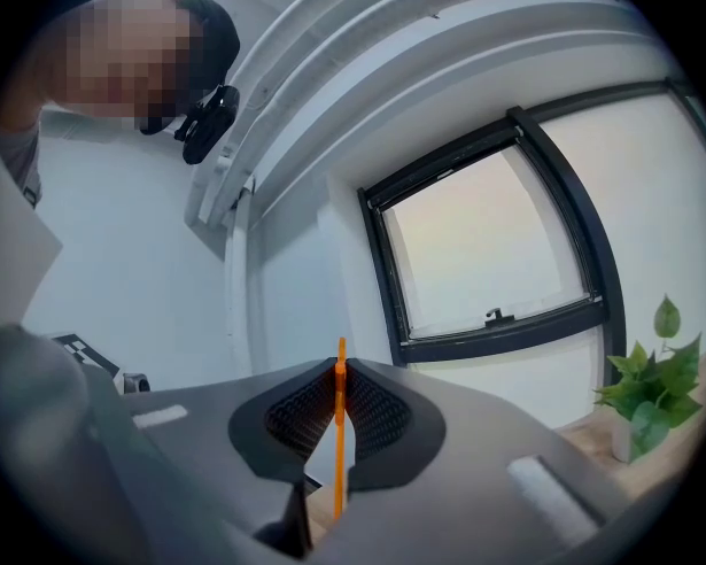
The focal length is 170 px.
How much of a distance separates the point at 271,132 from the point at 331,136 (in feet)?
0.965

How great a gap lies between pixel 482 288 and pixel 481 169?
49.7 cm

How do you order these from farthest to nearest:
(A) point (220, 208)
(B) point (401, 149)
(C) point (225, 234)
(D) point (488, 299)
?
(C) point (225, 234) → (A) point (220, 208) → (B) point (401, 149) → (D) point (488, 299)

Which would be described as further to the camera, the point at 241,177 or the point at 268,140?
the point at 241,177

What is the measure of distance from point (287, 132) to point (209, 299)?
1226mm

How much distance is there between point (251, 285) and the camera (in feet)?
3.564

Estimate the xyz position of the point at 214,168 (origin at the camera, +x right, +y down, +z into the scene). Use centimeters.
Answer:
(-74.7, -61.3, 67.4)

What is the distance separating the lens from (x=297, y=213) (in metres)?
0.843

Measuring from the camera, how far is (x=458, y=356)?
58.6cm

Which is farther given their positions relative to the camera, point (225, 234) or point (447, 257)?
point (225, 234)

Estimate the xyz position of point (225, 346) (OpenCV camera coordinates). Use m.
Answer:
(-0.926, 0.472, 1.059)

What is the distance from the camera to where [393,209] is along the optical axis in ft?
2.656

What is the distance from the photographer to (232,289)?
32.79 inches

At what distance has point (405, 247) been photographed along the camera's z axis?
0.776 meters

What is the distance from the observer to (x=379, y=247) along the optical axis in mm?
813

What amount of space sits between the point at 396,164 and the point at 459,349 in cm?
86.4

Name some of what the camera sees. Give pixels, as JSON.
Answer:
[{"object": "stick", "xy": [340, 447]}, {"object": "plant", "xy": [648, 394]}]

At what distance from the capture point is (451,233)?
64.9 centimetres
